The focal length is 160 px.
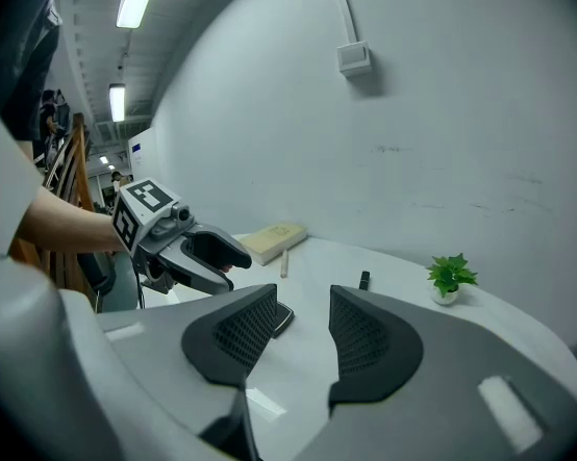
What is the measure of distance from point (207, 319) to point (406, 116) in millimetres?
516

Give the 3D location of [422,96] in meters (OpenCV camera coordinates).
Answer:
(0.332, -0.331, 0.228)

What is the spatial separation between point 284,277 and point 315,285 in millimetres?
88

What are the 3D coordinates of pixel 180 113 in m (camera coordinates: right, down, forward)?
(-0.998, -1.006, 1.051)

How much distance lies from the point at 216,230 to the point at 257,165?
505 mm

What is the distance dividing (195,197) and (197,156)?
38.6 centimetres

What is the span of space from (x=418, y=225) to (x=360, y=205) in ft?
0.598

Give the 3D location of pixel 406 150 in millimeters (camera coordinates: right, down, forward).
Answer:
(310, -206, 315)

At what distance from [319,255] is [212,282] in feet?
1.266

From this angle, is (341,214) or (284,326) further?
(341,214)

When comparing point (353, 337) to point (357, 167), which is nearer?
point (353, 337)

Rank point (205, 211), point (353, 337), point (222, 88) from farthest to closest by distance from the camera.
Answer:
point (205, 211) > point (222, 88) > point (353, 337)

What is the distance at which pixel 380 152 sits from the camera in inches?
14.13

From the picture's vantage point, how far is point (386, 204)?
40.5cm

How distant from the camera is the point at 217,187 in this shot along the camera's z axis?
38.35 inches

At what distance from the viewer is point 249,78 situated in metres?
0.507

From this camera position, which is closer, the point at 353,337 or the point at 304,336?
the point at 353,337

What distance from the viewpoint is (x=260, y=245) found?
0.512 meters

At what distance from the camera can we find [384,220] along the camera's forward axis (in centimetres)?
42.5

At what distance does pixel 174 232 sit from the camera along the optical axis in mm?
197

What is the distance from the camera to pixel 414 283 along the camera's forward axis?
318 millimetres

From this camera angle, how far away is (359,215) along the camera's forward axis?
18.52 inches

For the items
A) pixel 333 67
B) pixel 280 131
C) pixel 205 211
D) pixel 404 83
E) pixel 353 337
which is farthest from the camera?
pixel 205 211
